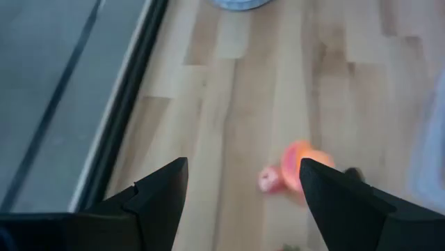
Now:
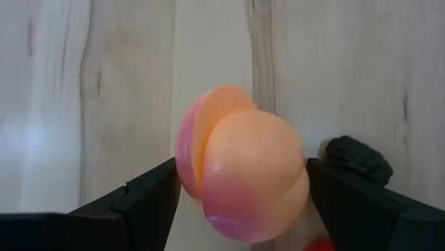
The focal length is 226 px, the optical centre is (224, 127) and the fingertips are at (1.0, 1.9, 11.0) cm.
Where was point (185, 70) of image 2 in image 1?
[276, 131]
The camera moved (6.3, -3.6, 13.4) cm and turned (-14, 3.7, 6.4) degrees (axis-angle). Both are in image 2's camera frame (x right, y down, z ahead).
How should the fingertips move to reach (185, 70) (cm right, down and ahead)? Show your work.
In image 1: (276, 131)
Lens distortion: small
With the camera's turn undone = (276, 131) rotated by (14, -3.7, -6.4) degrees = (259, 70)
Shift in x = 259 - 185 = 74 px
Pixels from centre = 259 - 224 = 35 px
Depth = (focal length * move right - pixels from centre * move ahead) / shift = (226 * 6.3 - 35 * 13.4) / 74 = (1423.8 - 469) / 74 = 954.8 / 74 = 12.9 cm
Right of the camera = (x - centre x) * depth / focal length = (185 - 224) * 12.9 / 226 = -2.2 cm
Down from the camera = (y - centre y) * depth / focal length = (70 - 127) * 12.9 / 226 = -3.3 cm
Offset = (right, down, depth) - fingertips = (-2.2, -3.3, 12.9) - (1.0, 1.9, 11.0) = (-3.2, -5.2, 1.9) cm
Between the fingers? no
